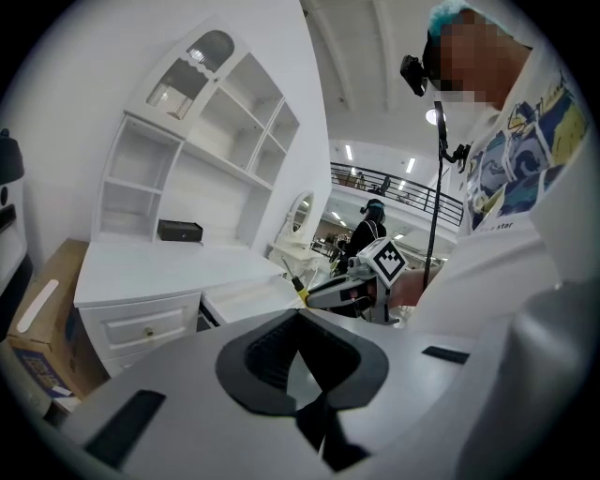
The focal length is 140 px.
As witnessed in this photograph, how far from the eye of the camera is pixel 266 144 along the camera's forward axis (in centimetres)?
89.5

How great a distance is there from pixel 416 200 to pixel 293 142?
3.968 metres

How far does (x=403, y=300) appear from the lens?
0.265 m

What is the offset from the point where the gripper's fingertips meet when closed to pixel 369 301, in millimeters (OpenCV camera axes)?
(124, 57, 120)

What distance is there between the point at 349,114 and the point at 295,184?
4240 mm

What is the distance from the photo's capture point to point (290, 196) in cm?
151.5

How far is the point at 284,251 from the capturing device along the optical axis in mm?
1472

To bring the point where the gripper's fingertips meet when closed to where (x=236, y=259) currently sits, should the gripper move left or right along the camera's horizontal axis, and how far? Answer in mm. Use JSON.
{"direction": "left", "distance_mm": 347}

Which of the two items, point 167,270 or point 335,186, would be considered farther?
point 335,186

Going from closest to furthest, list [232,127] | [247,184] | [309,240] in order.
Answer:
1. [232,127]
2. [247,184]
3. [309,240]

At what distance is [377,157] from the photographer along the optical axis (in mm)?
4030

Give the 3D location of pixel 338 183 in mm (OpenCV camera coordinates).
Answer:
(1246, -1735, 3998)

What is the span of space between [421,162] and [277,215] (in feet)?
16.770

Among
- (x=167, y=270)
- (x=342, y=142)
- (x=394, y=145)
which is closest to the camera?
(x=167, y=270)

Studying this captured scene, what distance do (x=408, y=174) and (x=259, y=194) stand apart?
5.297 m

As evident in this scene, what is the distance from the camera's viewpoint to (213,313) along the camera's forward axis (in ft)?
1.358

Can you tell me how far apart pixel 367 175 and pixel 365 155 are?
1175mm

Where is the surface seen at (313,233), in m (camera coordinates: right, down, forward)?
(0.288, -0.124, 2.508)

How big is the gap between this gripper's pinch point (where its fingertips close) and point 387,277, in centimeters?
17.5

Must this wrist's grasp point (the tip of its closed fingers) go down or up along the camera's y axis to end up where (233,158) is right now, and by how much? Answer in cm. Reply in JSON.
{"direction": "up", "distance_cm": 58.7}

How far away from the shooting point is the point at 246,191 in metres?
1.056

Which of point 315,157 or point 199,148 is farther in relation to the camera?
point 315,157

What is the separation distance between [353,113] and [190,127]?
16.861 ft

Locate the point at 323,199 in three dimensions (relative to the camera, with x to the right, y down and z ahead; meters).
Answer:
(0.458, -0.724, 2.378)

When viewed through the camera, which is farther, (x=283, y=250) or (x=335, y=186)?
(x=335, y=186)

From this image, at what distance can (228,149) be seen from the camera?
0.785 m

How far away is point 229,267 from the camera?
0.626 meters
